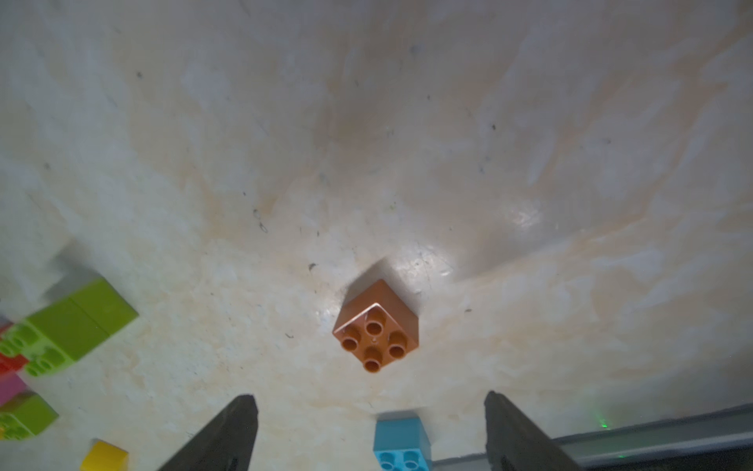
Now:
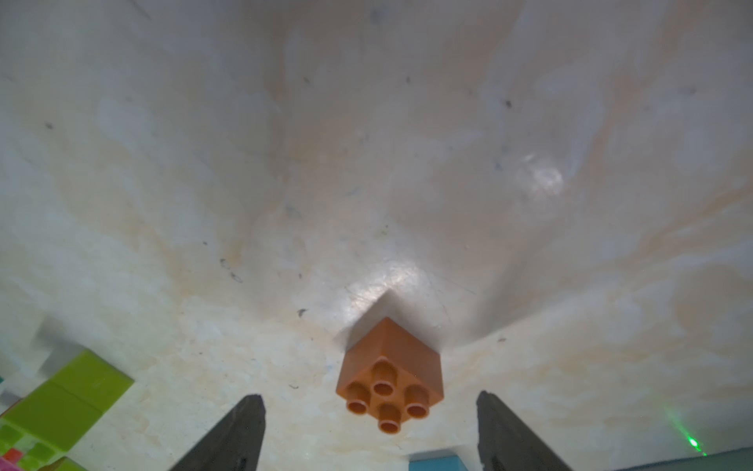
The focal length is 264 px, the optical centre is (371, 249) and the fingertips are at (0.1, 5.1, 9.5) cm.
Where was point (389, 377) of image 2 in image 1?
[379, 320]
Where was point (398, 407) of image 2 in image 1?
[381, 350]
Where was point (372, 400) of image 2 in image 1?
[362, 340]
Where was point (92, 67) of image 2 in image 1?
[191, 39]
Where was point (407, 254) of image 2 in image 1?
[406, 228]
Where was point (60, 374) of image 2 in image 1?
[76, 294]
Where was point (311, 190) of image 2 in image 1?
[342, 165]
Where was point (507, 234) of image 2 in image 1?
[481, 223]
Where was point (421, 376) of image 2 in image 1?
[403, 327]
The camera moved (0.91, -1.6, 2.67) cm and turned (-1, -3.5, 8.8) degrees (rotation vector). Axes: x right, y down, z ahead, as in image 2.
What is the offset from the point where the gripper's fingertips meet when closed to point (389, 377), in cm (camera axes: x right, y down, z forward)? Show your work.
Match in image 1: (379, 320)
Lens distortion: small
Without the rotation = (379, 320) rotated by (1, 3.5, -8.8) degrees = (405, 312)
Parallax in y = 312 - 377 = -65 px
Pixels from centre = 312 - 249 = 63 px
Depth = (focal length * move down - pixels from centre * move ahead) / parallax = (264 * (-1.6) - 63 * 2.67) / (-65) = (-422.4 - 168.21) / (-65) = -590.61 / (-65) = 9.1 cm
Right of the camera ~ 0.6 cm
Down from the camera ~ 4.1 cm
Offset = (right, down, depth) - fingertips = (0.6, 4.1, 9.1) - (0.1, 5.1, 9.5) = (0.5, -1.0, -0.4) cm
Between the fingers? maybe
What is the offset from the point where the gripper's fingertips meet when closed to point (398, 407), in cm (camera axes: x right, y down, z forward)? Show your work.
Match in image 1: (381, 350)
Lens distortion: small
Without the rotation = (381, 350) rotated by (1, 3.5, -8.8) degrees = (412, 341)
Parallax in y = 341 - 407 = -66 px
Pixels from centre = 341 - 249 = 92 px
Depth = (focal length * move down - pixels from centre * move ahead) / parallax = (264 * (-1.6) - 92 * 2.67) / (-66) = (-422.4 - 245.64) / (-66) = -668.04 / (-66) = 10.1 cm
Right of the camera ~ 1.0 cm
Down from the camera ~ 5.6 cm
Offset = (right, down, depth) - fingertips = (1.0, 5.6, 10.1) - (0.1, 5.1, 9.5) = (0.9, 0.5, 0.6) cm
Between the fingers? yes
